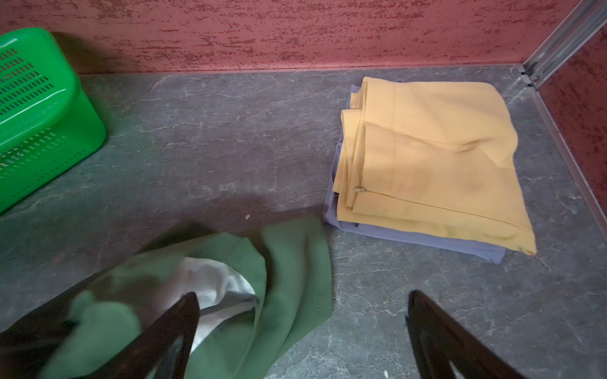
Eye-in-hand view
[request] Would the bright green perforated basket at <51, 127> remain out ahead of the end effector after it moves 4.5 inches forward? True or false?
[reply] true
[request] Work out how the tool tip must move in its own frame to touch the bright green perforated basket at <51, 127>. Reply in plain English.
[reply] Using the gripper's own axes, the move from the fingertips to the bright green perforated basket at <51, 127> is 35.1 centimeters left, 2.3 centimeters up and 23.5 centimeters forward.
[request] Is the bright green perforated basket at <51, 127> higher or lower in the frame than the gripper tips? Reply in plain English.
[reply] In the frame, the bright green perforated basket at <51, 127> appears higher than the gripper tips.
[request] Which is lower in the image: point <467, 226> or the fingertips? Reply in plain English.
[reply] The fingertips are lower in the image.
